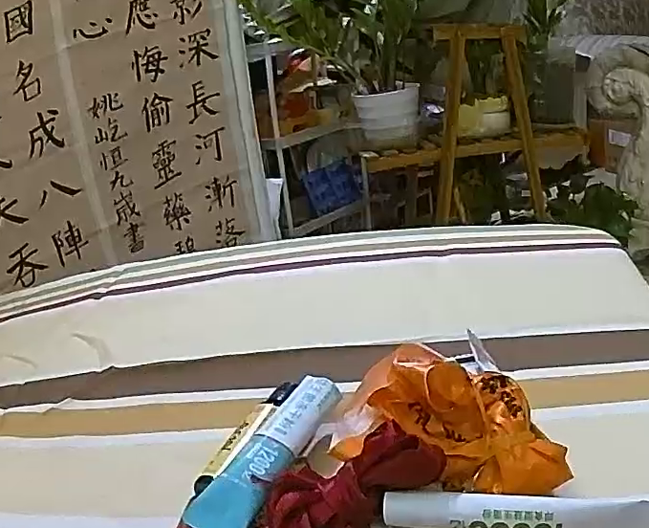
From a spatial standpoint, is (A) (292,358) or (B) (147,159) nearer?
(A) (292,358)

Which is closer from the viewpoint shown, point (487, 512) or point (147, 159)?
point (487, 512)

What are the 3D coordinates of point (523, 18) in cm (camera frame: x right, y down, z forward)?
(44.3, -63.9, 132.7)

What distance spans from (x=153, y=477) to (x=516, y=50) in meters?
1.225

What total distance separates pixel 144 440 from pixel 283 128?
123.4 centimetres

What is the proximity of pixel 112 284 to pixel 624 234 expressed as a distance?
1.297 meters

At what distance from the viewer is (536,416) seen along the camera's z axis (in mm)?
243

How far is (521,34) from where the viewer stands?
1217 millimetres

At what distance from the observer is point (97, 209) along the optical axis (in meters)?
1.027

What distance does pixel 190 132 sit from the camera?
3.641 feet

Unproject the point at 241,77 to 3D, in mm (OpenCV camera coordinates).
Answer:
(-180, -379, 1140)

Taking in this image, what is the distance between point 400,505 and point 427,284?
8.44 inches

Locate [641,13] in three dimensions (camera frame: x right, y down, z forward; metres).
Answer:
(1.854, -1.752, 3.165)

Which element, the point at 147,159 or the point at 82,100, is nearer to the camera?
the point at 82,100

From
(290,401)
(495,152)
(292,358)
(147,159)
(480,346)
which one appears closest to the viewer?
(290,401)

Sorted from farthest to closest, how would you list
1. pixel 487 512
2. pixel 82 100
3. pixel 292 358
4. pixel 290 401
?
pixel 82 100 → pixel 292 358 → pixel 290 401 → pixel 487 512

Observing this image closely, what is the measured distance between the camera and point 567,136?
52.34 inches

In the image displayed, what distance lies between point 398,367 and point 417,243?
9.76 inches

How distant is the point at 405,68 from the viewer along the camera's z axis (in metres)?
1.387

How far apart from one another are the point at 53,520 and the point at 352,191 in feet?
4.752

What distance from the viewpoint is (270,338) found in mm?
355

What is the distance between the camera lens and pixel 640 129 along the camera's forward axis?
1.481 m

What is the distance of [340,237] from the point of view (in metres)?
0.490
